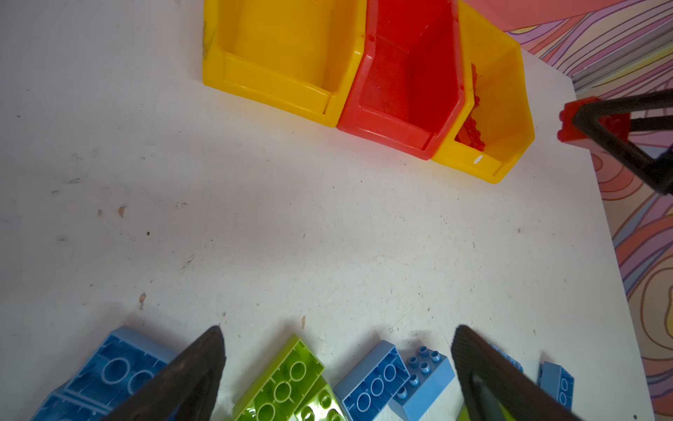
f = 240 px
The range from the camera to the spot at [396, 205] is 0.281 metres.
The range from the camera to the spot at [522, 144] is 0.294 metres.
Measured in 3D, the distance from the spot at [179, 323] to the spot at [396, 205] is 0.232 metres.
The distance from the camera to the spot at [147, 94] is 0.199 metres.
